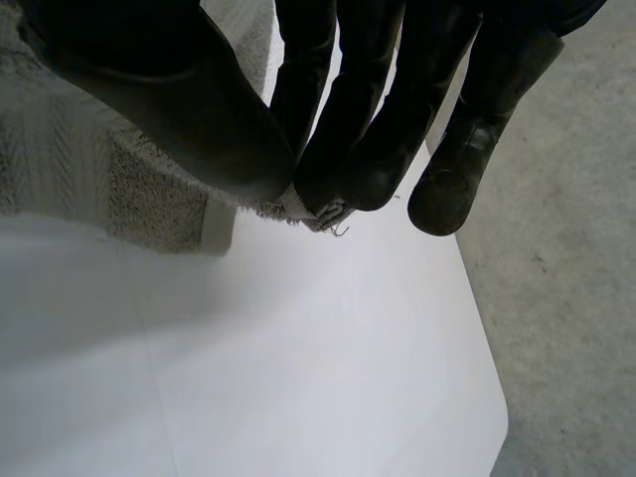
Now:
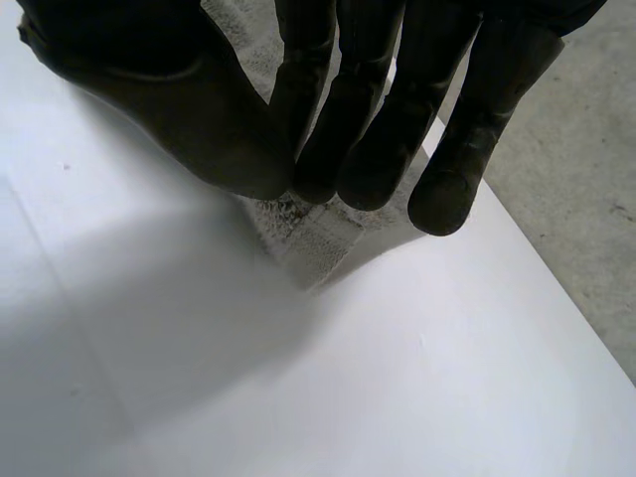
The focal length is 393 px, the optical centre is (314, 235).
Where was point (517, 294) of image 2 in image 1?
[434, 301]
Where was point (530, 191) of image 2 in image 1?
[477, 225]
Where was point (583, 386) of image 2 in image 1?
[461, 385]
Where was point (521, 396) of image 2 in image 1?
[404, 369]
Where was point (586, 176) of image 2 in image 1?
[523, 226]
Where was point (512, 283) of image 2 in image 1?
[433, 291]
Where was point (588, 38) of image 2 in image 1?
[558, 115]
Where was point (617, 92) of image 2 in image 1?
[565, 167]
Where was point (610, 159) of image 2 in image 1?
[545, 218]
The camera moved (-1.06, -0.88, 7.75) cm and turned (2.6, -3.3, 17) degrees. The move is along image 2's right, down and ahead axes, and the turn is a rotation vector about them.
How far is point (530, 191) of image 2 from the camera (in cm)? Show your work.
Match in image 1: (477, 225)
Lens distortion: small
With the camera's turn undone = (477, 225) rotated by (-2.6, 3.3, -17) degrees = (496, 191)
Parallax in x = 496 - 530 = -34 px
Pixels from centre = 496 - 314 = 182 px
Depth = (focal length · move right - pixels from centre · move ahead) / parallax = (393 · (-1.06) - 182 · 7.75) / (-34) = (-416.58 - 1410.5) / (-34) = -1827.08 / (-34) = 53.7 cm
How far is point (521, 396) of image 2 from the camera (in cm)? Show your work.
Match in image 1: (404, 369)
Lens distortion: small
With the camera's turn undone = (404, 369) rotated by (-2.6, 3.3, -17) degrees = (469, 355)
Parallax in x = 469 - 521 = -52 px
Pixels from centre = 469 - 314 = 155 px
Depth = (focal length · move right - pixels from centre · move ahead) / parallax = (393 · (-1.06) - 155 · 7.75) / (-52) = (-416.58 - 1201.25) / (-52) = -1617.83 / (-52) = 31.1 cm
